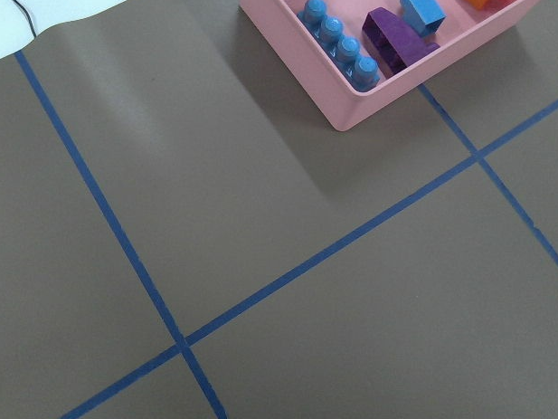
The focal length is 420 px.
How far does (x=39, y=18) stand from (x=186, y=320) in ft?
1.733

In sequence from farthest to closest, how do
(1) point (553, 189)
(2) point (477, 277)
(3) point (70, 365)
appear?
(1) point (553, 189) → (2) point (477, 277) → (3) point (70, 365)

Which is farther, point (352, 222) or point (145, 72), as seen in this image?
point (145, 72)

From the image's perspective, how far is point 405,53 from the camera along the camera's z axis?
1.629 ft

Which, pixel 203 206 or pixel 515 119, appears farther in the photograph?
pixel 515 119

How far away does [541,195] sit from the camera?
0.497m

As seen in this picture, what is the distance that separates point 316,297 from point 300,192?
0.118 meters

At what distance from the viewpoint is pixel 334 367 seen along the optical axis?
0.433 metres

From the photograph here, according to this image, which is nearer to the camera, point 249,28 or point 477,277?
point 477,277

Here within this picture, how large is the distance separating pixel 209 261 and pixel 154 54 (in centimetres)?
26.3

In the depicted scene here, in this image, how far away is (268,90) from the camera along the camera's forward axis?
51.0cm

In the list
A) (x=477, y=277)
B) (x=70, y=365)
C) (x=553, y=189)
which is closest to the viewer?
(x=70, y=365)

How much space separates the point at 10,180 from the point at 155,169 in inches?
6.15

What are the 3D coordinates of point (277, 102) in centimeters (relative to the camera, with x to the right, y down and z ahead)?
(-0.2, -12.8, 50.6)

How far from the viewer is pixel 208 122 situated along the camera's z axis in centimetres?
49.4

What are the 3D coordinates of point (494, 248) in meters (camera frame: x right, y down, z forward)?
(0.245, 0.044, 0.477)

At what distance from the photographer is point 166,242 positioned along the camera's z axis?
455 mm

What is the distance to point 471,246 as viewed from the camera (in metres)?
0.476

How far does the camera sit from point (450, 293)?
1.510ft

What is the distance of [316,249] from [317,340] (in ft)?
0.316

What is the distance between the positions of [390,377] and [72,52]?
20.39 inches

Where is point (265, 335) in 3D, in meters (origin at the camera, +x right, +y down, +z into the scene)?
(-0.014, 0.131, 0.437)

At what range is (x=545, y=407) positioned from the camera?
17.14 inches
